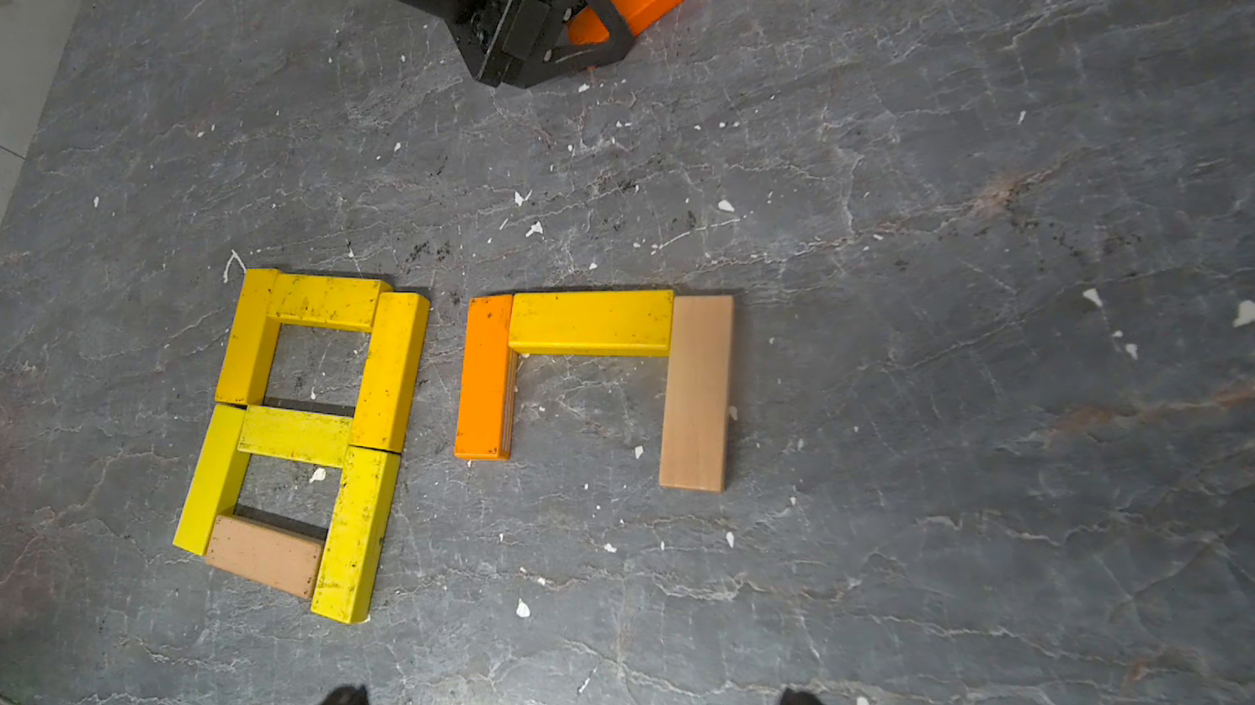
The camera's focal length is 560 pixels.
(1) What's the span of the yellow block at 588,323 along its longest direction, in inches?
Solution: about 3.5 in
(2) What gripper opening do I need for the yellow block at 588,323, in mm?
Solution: about 32 mm
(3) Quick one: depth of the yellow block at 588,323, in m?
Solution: about 0.301 m
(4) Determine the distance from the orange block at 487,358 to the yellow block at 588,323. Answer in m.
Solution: about 0.061 m
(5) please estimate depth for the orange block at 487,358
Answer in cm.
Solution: about 31.8 cm
